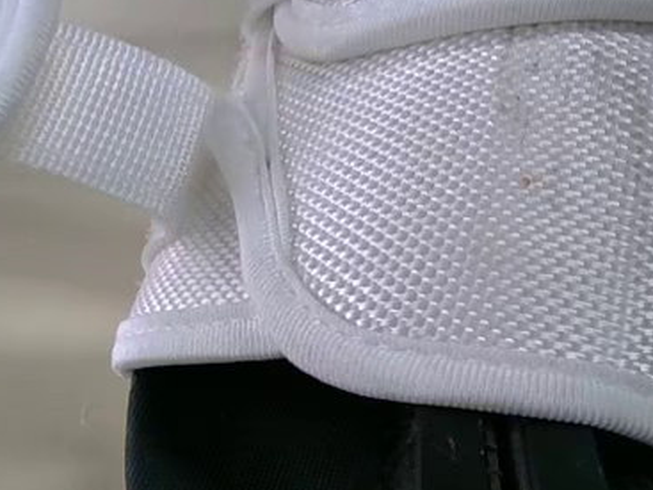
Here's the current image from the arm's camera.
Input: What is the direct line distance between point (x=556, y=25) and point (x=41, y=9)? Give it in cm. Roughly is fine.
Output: The distance is about 7 centimeters.
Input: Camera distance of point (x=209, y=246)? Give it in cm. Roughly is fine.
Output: Around 10 centimeters.
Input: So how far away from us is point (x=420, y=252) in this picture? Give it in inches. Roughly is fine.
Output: I'd say 3 inches.
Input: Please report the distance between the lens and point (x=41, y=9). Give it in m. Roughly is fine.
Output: That's 0.09 meters.
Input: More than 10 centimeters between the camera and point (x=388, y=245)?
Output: No.
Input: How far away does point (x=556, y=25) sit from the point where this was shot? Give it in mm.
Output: Close to 93 millimeters.
